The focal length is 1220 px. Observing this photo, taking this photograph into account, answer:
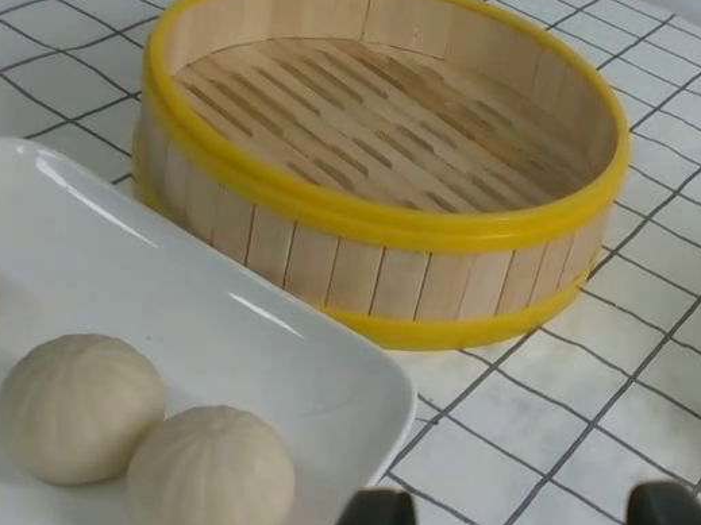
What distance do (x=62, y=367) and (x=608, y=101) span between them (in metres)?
0.289

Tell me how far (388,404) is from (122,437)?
0.321ft

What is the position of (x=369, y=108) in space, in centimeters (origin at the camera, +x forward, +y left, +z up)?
(60.7, -0.9, 7.6)

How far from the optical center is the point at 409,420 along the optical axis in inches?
17.34

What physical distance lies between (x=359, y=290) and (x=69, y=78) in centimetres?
22.8

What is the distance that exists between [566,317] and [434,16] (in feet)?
0.639

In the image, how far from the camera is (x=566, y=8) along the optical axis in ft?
2.665

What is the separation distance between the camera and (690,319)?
0.555m

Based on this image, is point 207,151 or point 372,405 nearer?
point 372,405

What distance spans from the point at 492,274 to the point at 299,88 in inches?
6.77

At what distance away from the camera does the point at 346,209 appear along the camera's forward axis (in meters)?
0.471

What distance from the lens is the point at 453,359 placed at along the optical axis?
505 mm

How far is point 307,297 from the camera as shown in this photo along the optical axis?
497 millimetres

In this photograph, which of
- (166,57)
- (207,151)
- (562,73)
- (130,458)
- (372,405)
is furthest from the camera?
(562,73)

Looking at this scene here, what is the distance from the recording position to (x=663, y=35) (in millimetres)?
805

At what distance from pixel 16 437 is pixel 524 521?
176mm

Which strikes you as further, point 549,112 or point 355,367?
point 549,112

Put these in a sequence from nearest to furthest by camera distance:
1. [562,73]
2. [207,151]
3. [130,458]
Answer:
[130,458] < [207,151] < [562,73]

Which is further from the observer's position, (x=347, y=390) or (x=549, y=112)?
(x=549, y=112)

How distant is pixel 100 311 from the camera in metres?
0.489

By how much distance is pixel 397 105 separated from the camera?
61.3 cm

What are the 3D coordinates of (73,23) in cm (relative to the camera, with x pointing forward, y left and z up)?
(68.0, 14.8, 12.9)

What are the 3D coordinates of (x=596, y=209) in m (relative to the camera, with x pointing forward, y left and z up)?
(0.506, -0.103, 0.022)
